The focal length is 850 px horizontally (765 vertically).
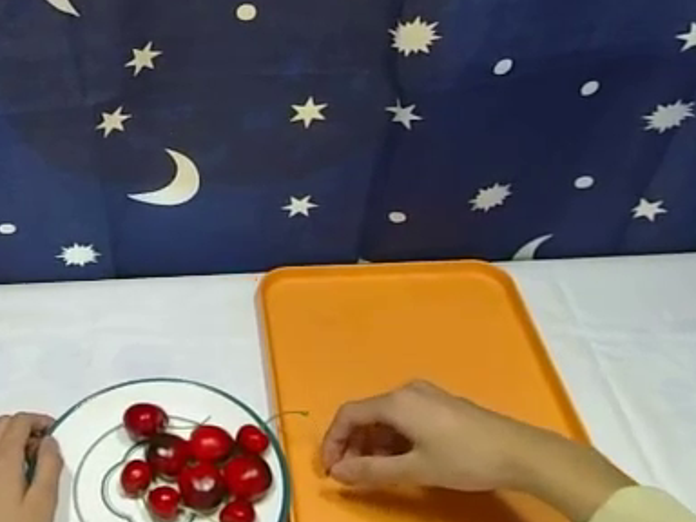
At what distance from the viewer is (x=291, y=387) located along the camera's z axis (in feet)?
2.20

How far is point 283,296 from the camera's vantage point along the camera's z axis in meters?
0.74

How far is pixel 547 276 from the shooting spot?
0.80 meters

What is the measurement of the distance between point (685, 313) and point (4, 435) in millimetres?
559

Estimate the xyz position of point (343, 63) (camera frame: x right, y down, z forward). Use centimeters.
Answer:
(-0.2, -15.5, 60.3)

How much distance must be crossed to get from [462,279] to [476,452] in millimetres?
258

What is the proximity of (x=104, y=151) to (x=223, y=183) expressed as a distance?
0.11 metres

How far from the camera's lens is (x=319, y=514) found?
0.61 metres

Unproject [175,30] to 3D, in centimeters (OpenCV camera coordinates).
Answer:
(-11.6, -17.6, 56.6)

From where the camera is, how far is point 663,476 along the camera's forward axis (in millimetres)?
654

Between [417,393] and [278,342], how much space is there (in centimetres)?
15.0

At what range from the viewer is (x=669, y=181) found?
77.3cm

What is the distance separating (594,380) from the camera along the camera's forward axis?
72.0cm

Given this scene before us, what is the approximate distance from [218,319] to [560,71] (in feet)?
1.12

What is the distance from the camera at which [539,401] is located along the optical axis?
0.69 meters

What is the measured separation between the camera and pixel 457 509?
632 mm

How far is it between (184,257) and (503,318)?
0.27m

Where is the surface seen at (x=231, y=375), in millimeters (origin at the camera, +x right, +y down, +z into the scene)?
(-90, 98, 673)
